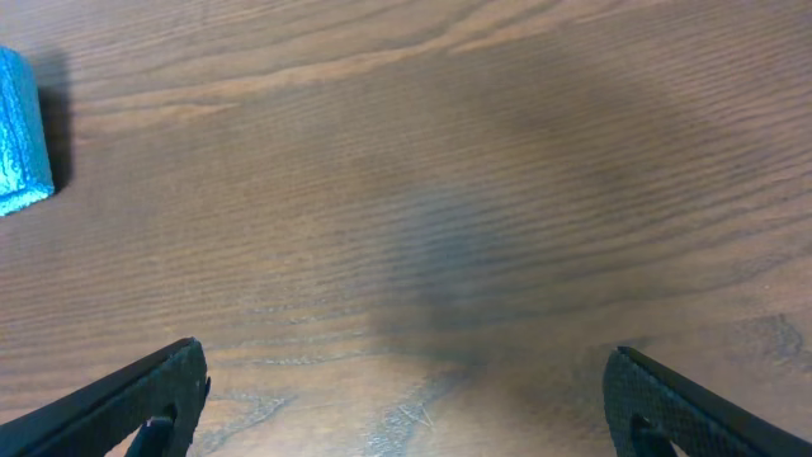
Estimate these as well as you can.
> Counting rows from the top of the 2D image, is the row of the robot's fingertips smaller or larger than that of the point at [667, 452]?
Smaller
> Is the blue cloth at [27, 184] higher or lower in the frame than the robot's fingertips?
Higher
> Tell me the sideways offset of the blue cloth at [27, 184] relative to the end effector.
Left by 0.225 m
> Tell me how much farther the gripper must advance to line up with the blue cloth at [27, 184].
Approximately 0.158 m
